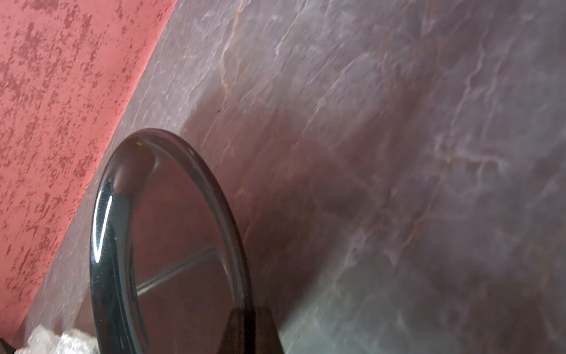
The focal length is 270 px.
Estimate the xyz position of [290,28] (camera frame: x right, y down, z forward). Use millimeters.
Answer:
(4, -90, 179)

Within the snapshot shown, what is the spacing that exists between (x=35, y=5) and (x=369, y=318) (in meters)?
0.400

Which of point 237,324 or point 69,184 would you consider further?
point 69,184

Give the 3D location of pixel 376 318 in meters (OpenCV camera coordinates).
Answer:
(0.037, 0.054, 0.120)

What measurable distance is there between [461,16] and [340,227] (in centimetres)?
9.5

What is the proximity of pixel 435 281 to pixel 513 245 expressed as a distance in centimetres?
2.6

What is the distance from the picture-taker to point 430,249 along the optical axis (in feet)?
0.371

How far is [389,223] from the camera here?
0.403 ft

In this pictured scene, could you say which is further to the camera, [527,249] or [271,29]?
[271,29]

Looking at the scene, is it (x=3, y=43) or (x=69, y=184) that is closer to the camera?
(x=3, y=43)

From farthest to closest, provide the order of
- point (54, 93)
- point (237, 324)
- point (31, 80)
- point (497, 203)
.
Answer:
point (54, 93) > point (31, 80) > point (497, 203) > point (237, 324)

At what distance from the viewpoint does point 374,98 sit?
5.36 inches

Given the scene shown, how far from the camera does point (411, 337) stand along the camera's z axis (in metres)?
0.112

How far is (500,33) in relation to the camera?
11.2 centimetres

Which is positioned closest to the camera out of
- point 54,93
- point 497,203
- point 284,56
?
point 497,203

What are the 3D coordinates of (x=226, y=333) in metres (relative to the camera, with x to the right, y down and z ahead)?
(-0.017, 0.043, 0.080)

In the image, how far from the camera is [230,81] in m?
0.209

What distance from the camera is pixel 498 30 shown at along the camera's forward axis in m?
0.112

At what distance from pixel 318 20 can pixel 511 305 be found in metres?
0.150

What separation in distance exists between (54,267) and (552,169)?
0.632 m

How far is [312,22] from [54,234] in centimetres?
58.8

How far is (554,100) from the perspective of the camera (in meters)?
0.100

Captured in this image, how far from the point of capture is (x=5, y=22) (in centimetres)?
24.8
